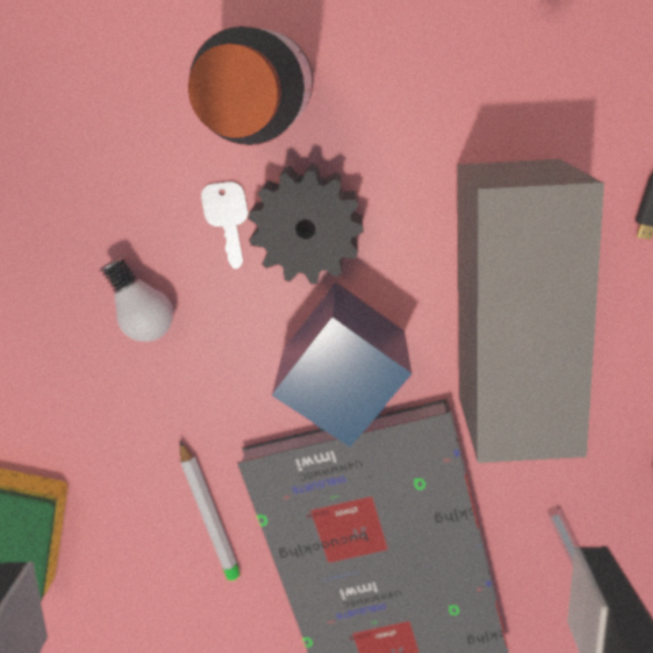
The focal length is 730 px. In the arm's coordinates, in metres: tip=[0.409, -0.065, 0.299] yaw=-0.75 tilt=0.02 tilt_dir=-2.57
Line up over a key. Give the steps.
Key: pixel (226, 214)
Where the gripper would land: (339, 253)
Error right in the picture ≈ -0.055 m
Error up in the picture ≈ 0.015 m
Picture right, in the arm's axes = (cos(yaw), sin(yaw)) = (cos(-0.75), sin(-0.75)) = (0.732, -0.682)
Picture up, in the arm's axes = (-sin(yaw), cos(yaw)) = (0.682, 0.732)
Move = error right × picture right + error up × picture up = -0.055 × (0.732, -0.682) + 0.015 × (0.682, 0.732) = (-0.030, 0.048) m
New position = tip + move = (0.409, -0.065) + (-0.030, 0.048) = (0.379, -0.017) m
Distance to move = √((-0.030)² + 0.048²) = 0.057 m
Lined up before moving (within 0.02 m)? 0.057 ≥ 0.02, so no
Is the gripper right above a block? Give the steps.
Block: pixel (343, 365)
Where the gripper would land: (339, 253)
Error right in the picture ≈ 0.001 m
Error up in the picture ≈ -0.044 m
Picture right, in the arm's axes = (cos(yaw), sin(yaw)) = (cos(-0.75), sin(-0.75)) = (0.732, -0.682)
Picture up, in the arm's axes = (-sin(yaw), cos(yaw)) = (0.682, 0.732)
Move = error right × picture right + error up × picture up = 0.001 × (0.732, -0.682) + (-0.044) × (0.682, 0.732) = (-0.029, -0.033) m
New position = tip + move = (0.409, -0.065) + (-0.029, -0.033) = (0.380, -0.098) m
Distance to move = √((-0.029)² + (-0.033)²) = 0.044 m
Lined up (within 0.02 m)? 0.044 ≥ 0.02, so no
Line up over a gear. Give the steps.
Gear: pixel (301, 240)
Where the gripper would land: (339, 253)
Error right in the picture ≈ -0.017 m
Error up in the picture ≈ 0.007 m
Picture right, in the arm's axes = (cos(yaw), sin(yaw)) = (cos(-0.75), sin(-0.75)) = (0.732, -0.682)
Picture up, in the arm's axes = (-sin(yaw), cos(yaw)) = (0.682, 0.732)
Move = error right × picture right + error up × picture up = -0.017 × (0.732, -0.682) + 0.007 × (0.682, 0.732) = (-0.008, 0.017) m
New position = tip + move = (0.409, -0.065) + (-0.008, 0.017) = (0.401, -0.048) m
Distance to move = √((-0.008)² + 0.017²) = 0.019 m
Lined up before moving (within 0.02 m)? 0.019 < 0.02, so yes
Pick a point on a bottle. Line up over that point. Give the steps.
Bottle: pixel (249, 85)
Where the gripper would land: (339, 253)
Error right in the picture ≈ -0.025 m
Error up in the picture ≈ 0.080 m
Picture right, in the arm's axes = (cos(yaw), sin(yaw)) = (cos(-0.75), sin(-0.75)) = (0.732, -0.682)
Picture up, in the arm's axes = (-sin(yaw), cos(yaw)) = (0.682, 0.732)
Move = error right × picture right + error up × picture up = -0.025 × (0.732, -0.682) + 0.080 × (0.682, 0.732) = (0.036, 0.076) m
New position = tip + move = (0.409, -0.065) + (0.036, 0.076) = (0.445, 0.011) m
Distance to move = √(0.036² + 0.076²) = 0.084 m
Lined up before moving (within 0.02 m)? 0.084 ≥ 0.02, so no
